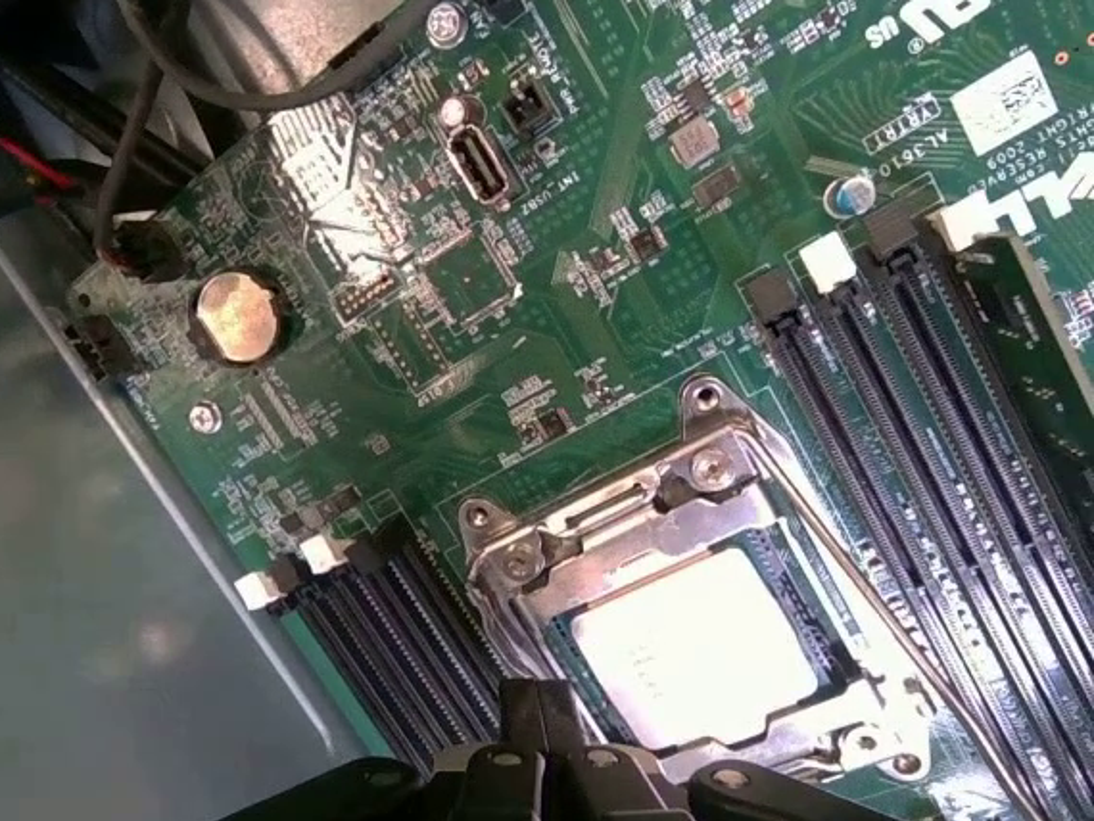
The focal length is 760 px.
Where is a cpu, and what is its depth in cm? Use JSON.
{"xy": [701, 645], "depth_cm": 16.1}
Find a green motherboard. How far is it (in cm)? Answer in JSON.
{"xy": [442, 290], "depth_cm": 16.0}
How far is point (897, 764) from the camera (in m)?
0.167
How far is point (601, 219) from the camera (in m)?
0.148
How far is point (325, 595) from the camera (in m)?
0.184
